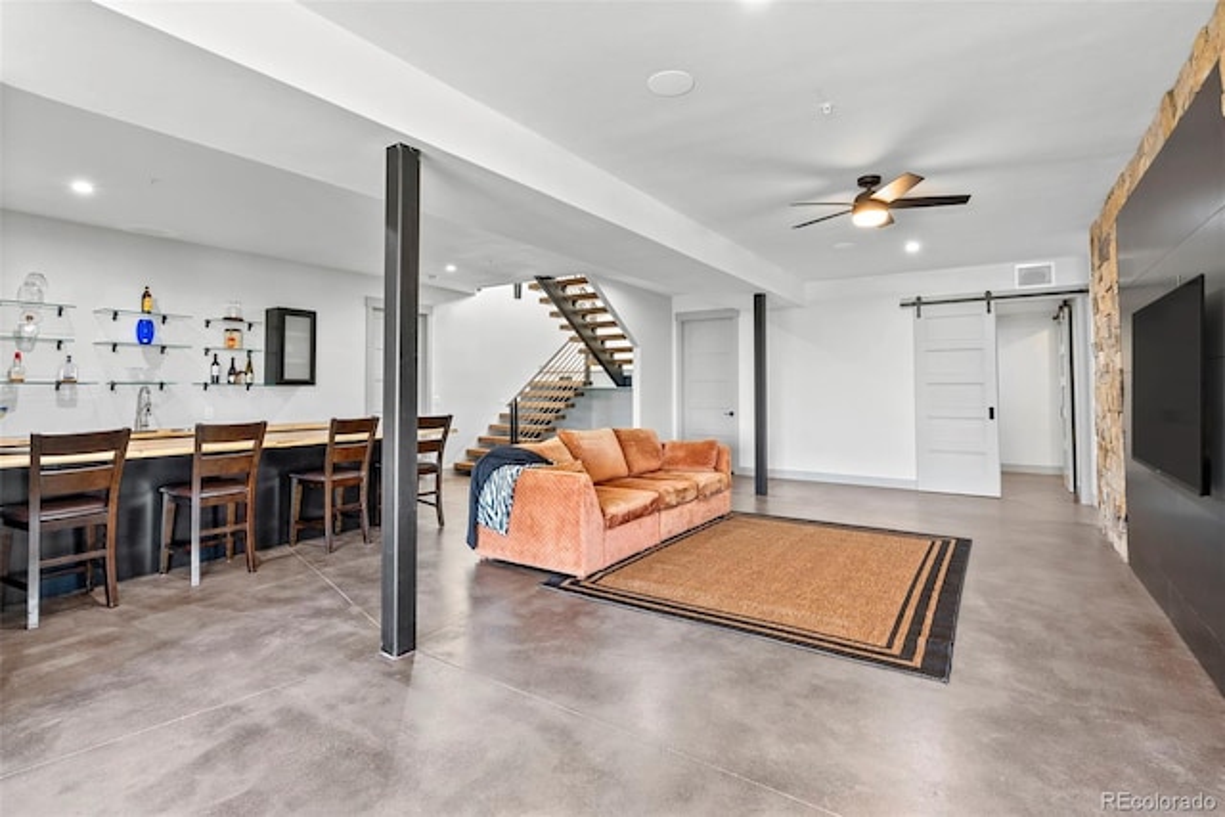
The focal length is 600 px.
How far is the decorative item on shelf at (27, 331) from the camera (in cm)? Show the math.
Opposite edges: (31, 312), (22, 351)
Physical size ≈ 33.1 cm
Size in the image = √((31 - 22)² + (351 - 312)²) = 40 px
Distance from the camera = focal length × physical size / size in the image = 600 × 33.1 / 40 = 496.5 cm
